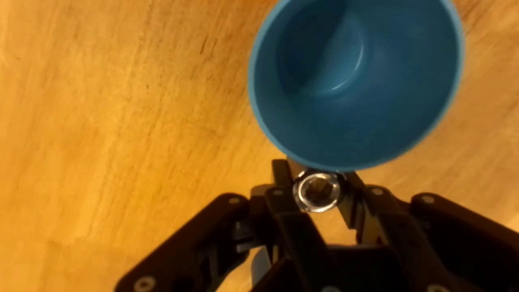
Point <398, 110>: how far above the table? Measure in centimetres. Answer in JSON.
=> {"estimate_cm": 4.8}
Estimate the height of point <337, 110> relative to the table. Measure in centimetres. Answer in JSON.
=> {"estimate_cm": 2.0}
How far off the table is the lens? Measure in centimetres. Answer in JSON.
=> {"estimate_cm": 19.5}
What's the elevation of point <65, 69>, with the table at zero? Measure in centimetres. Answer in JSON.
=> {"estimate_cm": 0.0}
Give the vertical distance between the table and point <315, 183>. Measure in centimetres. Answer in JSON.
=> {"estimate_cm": 6.3}
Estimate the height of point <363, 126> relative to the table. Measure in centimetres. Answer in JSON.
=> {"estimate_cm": 4.3}
